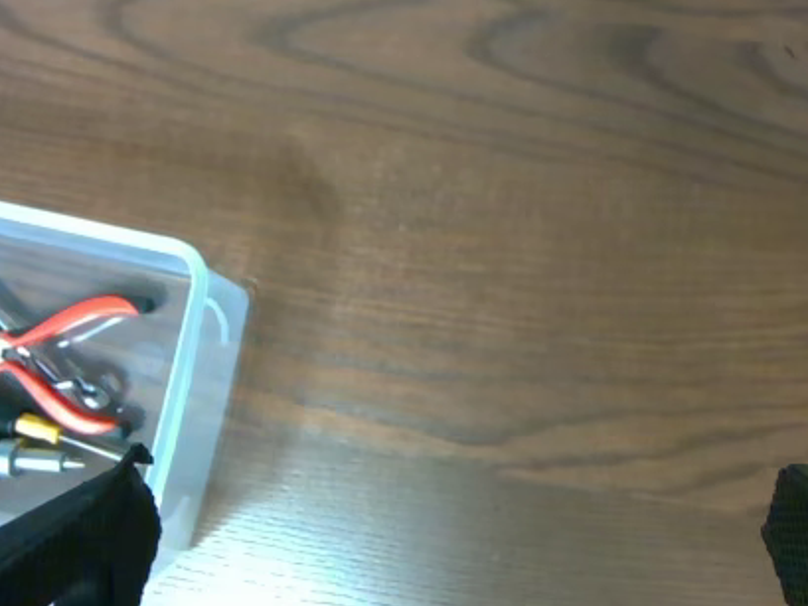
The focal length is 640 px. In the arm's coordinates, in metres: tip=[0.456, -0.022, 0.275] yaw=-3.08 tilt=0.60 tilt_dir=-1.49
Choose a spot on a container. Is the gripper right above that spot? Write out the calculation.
Container: at (48, 259)
Going straight down, the gripper lands at: (465, 426)
Offset right in the picture ≈ -0.258 m
Offset up in the picture ≈ 0.099 m
Picture right, in the arm's axes = (cos(yaw), sin(yaw)) = (cos(-3.08), sin(-3.08)) = (-0.998, -0.062)
Picture up, in the arm's axes = (-sin(yaw), cos(yaw)) = (0.062, -0.998)
Move = offset right · picture right + offset up · picture up = -0.258 · (-0.998, -0.062) + 0.099 · (0.062, -0.998) = (0.264, -0.083) m
New position = tip + move = (0.456, -0.022) + (0.264, -0.083) = (0.720, -0.105) m
Distance to move = √(0.264² + (-0.083)²) = 0.277 m
Lined up (within 0.02 m)? 0.277 ≥ 0.02, so no
